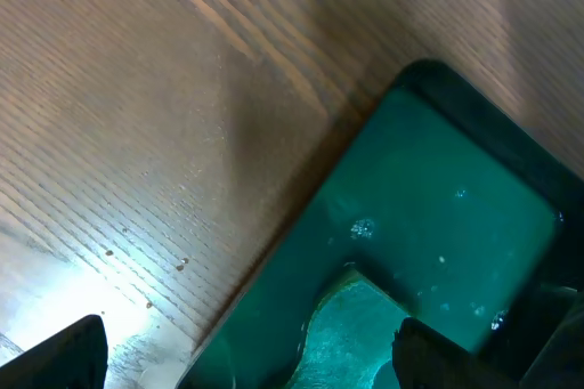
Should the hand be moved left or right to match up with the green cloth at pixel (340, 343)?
For the green cloth at pixel (340, 343), it's right.
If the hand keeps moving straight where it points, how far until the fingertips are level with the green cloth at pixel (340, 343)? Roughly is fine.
Approximately 4 inches.
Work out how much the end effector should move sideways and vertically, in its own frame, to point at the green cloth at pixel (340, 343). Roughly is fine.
It's 2 inches right and 4 inches down in the gripper's frame.
